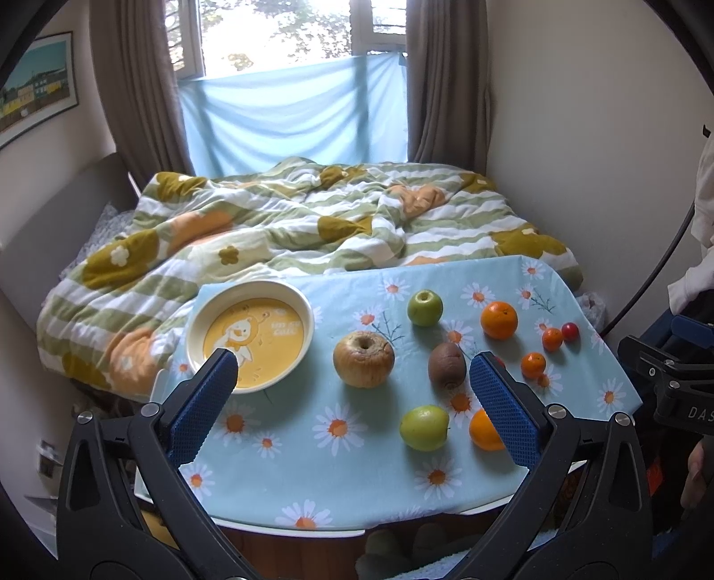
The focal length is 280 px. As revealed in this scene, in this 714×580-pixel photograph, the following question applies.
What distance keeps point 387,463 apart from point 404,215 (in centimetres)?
81.0

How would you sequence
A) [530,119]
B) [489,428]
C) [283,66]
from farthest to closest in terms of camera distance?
[283,66] > [530,119] > [489,428]

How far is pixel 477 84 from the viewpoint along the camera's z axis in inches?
43.37

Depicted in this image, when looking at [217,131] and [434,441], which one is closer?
[434,441]

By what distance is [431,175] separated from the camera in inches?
48.01

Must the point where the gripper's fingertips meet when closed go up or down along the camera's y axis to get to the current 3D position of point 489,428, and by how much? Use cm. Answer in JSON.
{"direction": "down", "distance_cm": 13.1}

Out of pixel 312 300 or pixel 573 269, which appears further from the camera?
pixel 573 269

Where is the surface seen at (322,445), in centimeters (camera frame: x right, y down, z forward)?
(-3.8, 20.0, 27.3)

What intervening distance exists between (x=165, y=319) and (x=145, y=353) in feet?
0.418

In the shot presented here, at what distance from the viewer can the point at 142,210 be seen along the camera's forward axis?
0.878 m

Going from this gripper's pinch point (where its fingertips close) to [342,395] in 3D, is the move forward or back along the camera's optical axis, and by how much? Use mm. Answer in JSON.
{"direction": "forward", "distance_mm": 192}

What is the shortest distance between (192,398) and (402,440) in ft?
0.899

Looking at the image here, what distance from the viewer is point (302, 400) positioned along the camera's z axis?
0.318 m

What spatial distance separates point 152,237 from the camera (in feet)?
2.486

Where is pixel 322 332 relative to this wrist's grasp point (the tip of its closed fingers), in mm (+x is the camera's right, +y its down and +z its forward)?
(-47, 53, 266)

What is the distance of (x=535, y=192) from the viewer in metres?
0.975

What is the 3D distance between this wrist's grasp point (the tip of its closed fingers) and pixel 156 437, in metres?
0.097

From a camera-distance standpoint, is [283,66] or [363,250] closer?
[363,250]

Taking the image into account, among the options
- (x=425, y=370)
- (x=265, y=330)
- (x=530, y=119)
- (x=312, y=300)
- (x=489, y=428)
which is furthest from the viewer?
(x=530, y=119)

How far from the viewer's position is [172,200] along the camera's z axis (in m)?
0.930

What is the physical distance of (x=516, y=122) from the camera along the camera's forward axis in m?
0.967

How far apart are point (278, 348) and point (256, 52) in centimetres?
156.0

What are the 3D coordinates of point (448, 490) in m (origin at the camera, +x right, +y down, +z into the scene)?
(0.102, 0.238, 0.218)

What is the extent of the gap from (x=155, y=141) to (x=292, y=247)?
1125 millimetres

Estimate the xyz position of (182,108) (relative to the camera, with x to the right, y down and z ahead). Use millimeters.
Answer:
(-935, -890, 1069)

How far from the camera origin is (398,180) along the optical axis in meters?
1.154

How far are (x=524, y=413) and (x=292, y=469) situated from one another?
0.933 feet
